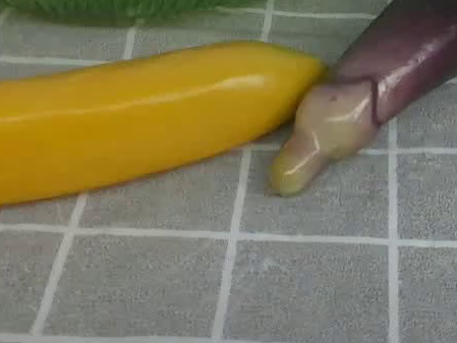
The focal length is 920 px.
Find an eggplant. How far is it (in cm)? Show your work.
Position in the image: (456, 13)
Edges: (391, 2), (444, 82)
Size in the image = √((444 − 391)² + (82 − 2)²) = 96 px
True size ≈ 3.4 cm
Depth = focal length × true size ÷ size in the image = 920 × 3.4 ÷ 96 = 32.6 cm
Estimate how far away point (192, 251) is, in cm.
27.2
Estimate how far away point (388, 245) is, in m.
0.276
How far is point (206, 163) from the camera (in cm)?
29.9
